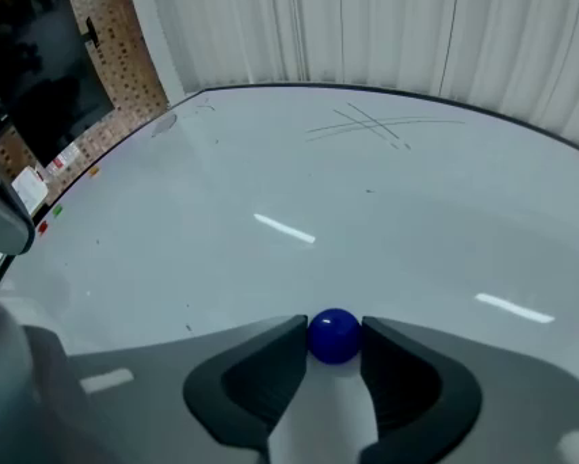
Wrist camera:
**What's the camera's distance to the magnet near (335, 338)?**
9.4 cm.

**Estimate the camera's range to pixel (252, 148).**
25.4 cm.

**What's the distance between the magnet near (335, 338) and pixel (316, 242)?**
6.9 cm.

